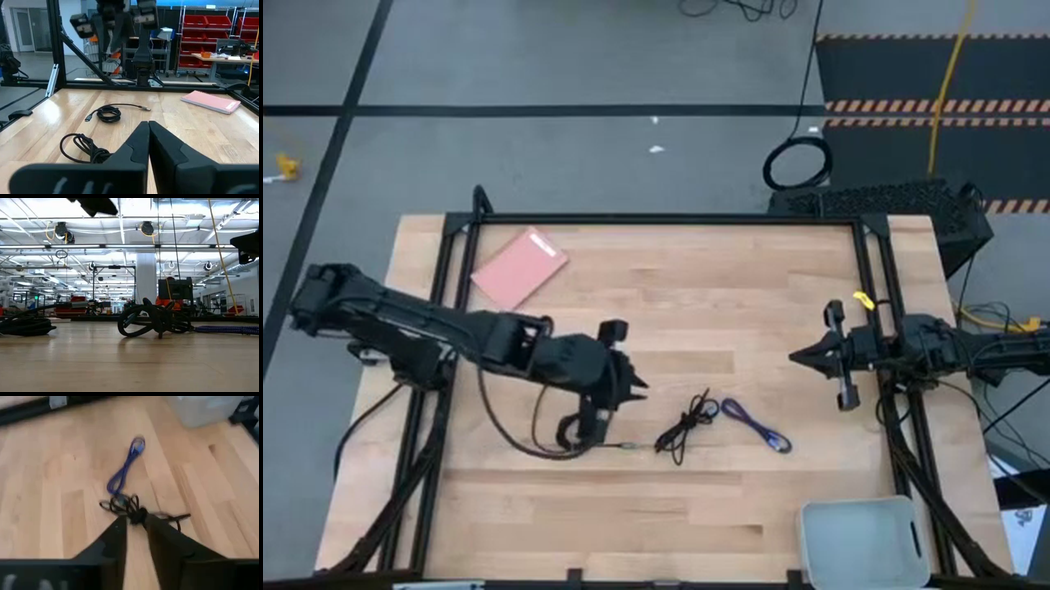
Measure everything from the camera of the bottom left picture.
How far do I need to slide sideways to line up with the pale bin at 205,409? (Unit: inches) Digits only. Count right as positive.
+6.5
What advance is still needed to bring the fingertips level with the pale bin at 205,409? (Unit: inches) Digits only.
11.9
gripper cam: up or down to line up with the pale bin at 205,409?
up
